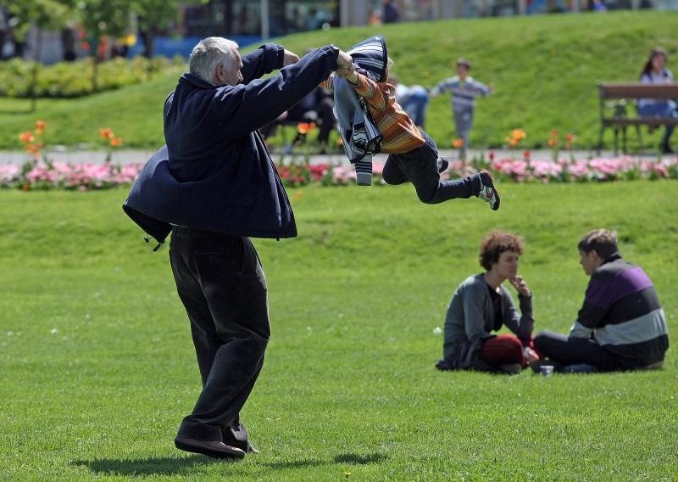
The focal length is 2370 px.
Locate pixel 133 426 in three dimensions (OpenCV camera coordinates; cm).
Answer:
(-119, 107, 1371)

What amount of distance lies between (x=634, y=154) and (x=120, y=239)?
13648mm

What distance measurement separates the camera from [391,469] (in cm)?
1098

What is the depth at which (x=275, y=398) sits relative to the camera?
51.9 ft

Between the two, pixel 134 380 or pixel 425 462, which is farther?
pixel 134 380

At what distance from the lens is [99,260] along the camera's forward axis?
30.4 m

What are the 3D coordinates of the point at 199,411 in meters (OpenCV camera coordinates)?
(-0.67, 0.83, 11.49)

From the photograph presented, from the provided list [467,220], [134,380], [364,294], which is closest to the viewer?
[134,380]

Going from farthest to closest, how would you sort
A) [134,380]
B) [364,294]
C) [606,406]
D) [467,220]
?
[467,220] > [364,294] > [134,380] > [606,406]

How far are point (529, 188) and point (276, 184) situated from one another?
70.8ft

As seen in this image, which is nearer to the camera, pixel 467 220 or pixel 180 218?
pixel 180 218

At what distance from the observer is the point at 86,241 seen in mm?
31291

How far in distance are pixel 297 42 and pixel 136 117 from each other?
8.28 m

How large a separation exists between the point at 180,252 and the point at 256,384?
564 cm

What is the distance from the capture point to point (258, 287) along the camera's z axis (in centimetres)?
1152

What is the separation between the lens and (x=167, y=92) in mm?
54722

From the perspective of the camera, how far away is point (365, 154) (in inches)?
483

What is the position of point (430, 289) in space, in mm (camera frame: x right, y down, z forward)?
(1026, 544, 26477)

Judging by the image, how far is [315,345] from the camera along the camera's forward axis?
20.4 meters

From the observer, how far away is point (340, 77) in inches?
471

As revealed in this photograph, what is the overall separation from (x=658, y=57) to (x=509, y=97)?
7.78m

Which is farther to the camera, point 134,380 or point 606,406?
point 134,380

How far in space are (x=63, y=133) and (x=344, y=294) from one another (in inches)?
1014
